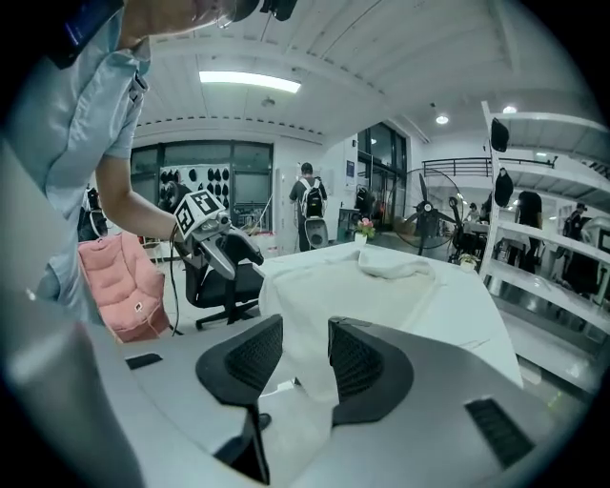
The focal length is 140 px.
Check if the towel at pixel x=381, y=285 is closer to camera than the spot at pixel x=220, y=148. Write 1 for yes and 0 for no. 1
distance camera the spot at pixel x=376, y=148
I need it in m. Relative to the camera, the spot at pixel x=376, y=148 sits at a depth of 4.30m.
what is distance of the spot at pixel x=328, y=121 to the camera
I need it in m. The spot at pixel x=328, y=121 has a depth from the camera of 2.43m.
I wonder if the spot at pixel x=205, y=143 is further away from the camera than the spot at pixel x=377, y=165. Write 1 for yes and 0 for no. 0
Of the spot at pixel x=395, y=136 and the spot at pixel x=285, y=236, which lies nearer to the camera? In this photo, of the spot at pixel x=395, y=136 and the spot at pixel x=285, y=236, the one closer to the camera is the spot at pixel x=285, y=236.
